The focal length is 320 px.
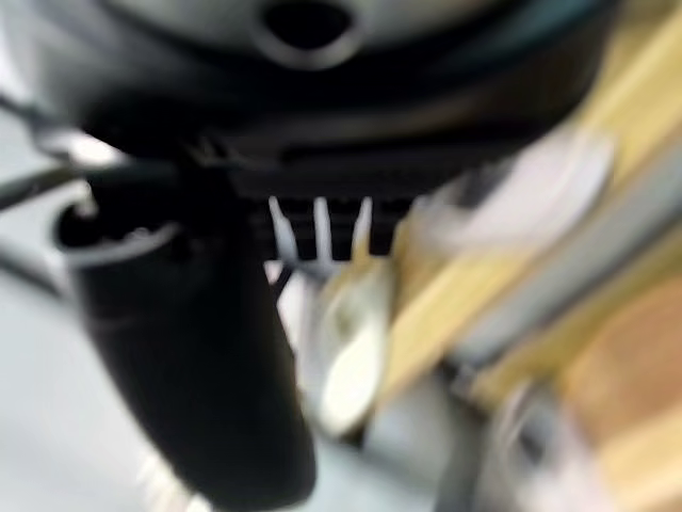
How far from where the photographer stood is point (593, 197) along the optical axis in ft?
0.724

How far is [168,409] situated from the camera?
70mm

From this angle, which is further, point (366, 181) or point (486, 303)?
point (486, 303)

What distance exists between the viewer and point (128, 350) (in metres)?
0.063

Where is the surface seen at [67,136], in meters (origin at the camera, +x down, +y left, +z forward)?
(-0.023, 0.047, 0.055)

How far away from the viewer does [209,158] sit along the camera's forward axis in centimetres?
5.6

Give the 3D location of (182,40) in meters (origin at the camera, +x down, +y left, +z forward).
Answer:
(-0.030, 0.021, 0.042)

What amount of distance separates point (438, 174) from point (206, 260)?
0.157ft

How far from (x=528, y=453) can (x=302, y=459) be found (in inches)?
21.47

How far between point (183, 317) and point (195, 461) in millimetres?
40

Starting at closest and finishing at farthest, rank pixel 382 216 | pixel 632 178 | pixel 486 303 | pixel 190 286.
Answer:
1. pixel 190 286
2. pixel 382 216
3. pixel 632 178
4. pixel 486 303

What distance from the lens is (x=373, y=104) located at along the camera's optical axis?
0.048m

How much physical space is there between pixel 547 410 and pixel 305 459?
56.7 cm

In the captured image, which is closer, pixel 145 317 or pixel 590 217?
pixel 145 317

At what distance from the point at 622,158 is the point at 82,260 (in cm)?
29.6

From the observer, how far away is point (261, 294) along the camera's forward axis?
0.233ft

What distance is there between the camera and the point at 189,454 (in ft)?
0.248

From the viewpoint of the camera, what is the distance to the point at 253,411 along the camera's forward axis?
0.076 metres

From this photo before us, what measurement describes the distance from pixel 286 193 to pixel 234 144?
0.066ft

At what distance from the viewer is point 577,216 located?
224 mm

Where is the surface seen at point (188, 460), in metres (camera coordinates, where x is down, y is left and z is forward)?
(0.047, 0.036, 0.076)

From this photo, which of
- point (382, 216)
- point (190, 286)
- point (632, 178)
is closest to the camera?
point (190, 286)

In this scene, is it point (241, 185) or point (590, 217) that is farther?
point (590, 217)
